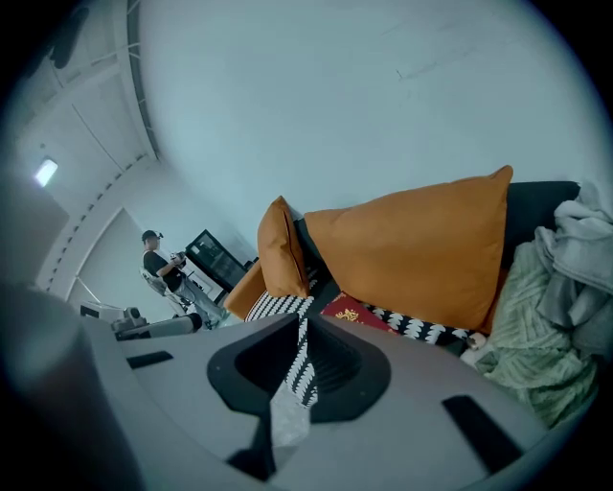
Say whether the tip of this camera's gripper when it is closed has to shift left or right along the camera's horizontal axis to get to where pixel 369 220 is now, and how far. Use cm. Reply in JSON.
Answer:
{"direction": "right", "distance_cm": 14.2}

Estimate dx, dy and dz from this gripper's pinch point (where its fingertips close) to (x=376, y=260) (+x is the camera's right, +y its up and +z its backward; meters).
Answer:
(0.164, 0.016, -0.200)

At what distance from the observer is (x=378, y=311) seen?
1.491ft

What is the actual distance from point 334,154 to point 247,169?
54.4 centimetres

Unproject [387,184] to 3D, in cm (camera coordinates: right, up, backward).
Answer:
(24.4, 18.0, -38.8)

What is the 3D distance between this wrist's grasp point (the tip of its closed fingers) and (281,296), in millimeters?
774

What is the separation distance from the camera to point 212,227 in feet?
7.176

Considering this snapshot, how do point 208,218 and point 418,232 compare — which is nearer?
point 418,232

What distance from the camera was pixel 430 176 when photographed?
0.291 m

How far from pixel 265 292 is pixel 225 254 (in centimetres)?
117.4

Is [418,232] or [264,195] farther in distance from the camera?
[264,195]

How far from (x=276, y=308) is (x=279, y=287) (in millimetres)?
190

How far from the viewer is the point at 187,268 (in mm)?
2011

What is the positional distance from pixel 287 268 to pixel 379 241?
1.577 feet

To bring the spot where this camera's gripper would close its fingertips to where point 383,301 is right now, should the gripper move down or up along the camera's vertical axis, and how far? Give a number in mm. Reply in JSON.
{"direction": "down", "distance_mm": 125}

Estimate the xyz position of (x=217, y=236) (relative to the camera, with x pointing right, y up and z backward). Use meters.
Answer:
(-1.516, 0.130, -2.241)

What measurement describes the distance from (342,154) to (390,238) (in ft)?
1.005

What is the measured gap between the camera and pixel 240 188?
946mm

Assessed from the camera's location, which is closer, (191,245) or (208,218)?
(191,245)

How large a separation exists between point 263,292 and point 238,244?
1.712m

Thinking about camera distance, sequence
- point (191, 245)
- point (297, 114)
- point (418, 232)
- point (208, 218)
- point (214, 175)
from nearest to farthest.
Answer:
point (418, 232) → point (297, 114) → point (214, 175) → point (191, 245) → point (208, 218)

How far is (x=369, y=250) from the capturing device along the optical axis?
0.308m

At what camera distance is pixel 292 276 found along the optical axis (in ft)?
2.184

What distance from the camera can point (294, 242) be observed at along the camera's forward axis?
2.426 ft

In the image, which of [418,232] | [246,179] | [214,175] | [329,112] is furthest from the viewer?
[214,175]

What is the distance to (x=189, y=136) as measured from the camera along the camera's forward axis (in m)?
0.782

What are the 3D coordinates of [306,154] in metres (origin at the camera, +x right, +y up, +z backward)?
(0.000, 0.319, -0.471)
